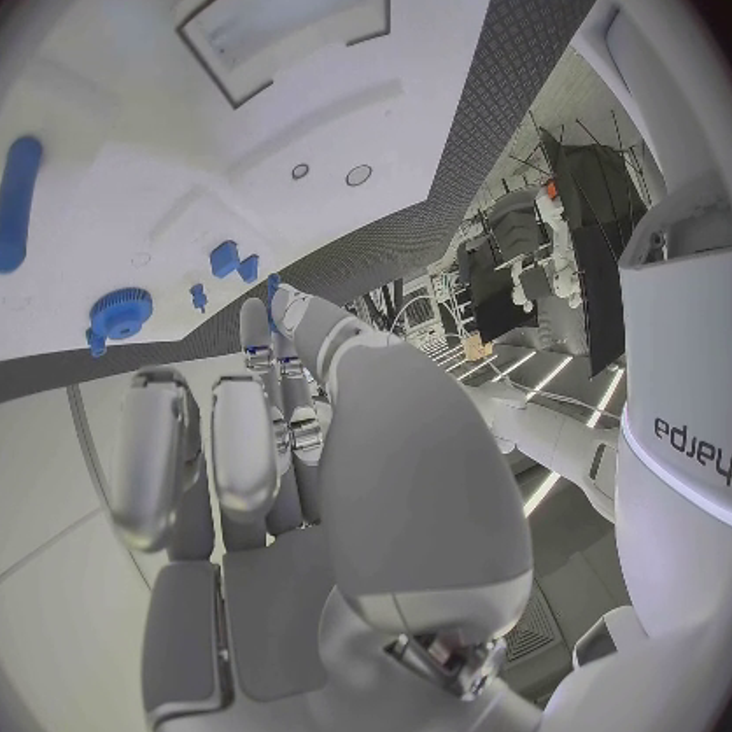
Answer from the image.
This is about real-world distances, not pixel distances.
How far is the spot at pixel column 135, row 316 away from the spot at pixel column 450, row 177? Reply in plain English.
Estimated: 330 millimetres.
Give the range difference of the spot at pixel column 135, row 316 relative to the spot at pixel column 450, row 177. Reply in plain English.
About -79 millimetres.
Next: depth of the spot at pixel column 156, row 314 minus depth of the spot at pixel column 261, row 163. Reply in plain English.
About 80 millimetres.
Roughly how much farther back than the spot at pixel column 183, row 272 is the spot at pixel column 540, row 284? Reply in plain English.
That's about 1758 millimetres.
